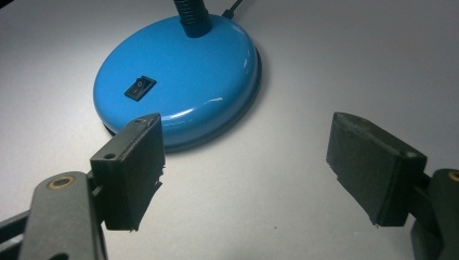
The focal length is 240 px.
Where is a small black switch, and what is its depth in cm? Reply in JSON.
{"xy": [144, 83], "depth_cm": 17.5}
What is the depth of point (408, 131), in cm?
14.7
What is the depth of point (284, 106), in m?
0.17
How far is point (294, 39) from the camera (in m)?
0.21
